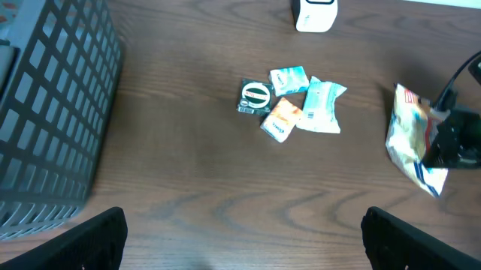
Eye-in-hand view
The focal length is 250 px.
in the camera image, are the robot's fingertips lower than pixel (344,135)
yes

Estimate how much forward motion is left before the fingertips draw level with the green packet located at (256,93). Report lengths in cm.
39.9 centimetres

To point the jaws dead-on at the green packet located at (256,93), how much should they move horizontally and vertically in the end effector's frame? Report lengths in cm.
right: 2.7 centimetres; down: 6.5 centimetres

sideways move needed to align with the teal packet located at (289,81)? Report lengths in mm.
right: 95 millimetres

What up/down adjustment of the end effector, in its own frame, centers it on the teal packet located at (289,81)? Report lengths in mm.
down: 47 millimetres

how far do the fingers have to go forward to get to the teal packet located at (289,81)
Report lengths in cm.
42.2 centimetres

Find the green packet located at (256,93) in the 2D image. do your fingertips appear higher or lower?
lower

